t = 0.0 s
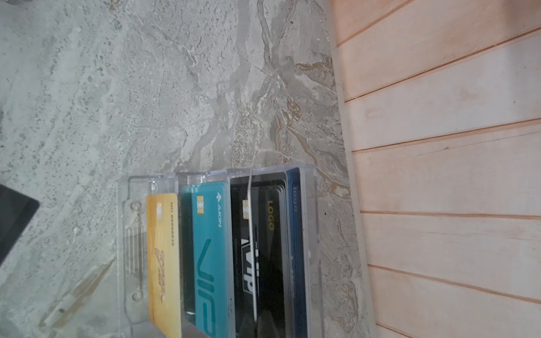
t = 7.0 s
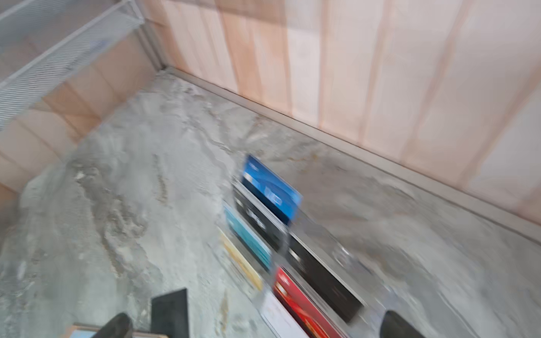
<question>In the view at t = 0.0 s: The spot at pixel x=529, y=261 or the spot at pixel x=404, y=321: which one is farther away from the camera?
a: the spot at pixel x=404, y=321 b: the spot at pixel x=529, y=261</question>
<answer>a</answer>
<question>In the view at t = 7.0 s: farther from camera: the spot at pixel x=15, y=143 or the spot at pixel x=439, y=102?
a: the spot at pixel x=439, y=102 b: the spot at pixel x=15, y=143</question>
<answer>b</answer>
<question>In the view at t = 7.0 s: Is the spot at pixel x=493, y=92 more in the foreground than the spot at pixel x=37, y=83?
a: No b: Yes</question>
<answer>b</answer>
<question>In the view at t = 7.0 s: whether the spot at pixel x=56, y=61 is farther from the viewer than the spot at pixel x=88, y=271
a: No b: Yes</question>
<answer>b</answer>
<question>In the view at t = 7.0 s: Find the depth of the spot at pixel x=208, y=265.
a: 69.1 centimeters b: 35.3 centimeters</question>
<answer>b</answer>
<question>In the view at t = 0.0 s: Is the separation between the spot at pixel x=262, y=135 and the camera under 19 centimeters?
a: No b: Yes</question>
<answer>a</answer>
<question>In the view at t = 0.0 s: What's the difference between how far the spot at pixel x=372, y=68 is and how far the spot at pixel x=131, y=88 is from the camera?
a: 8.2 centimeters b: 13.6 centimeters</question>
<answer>b</answer>
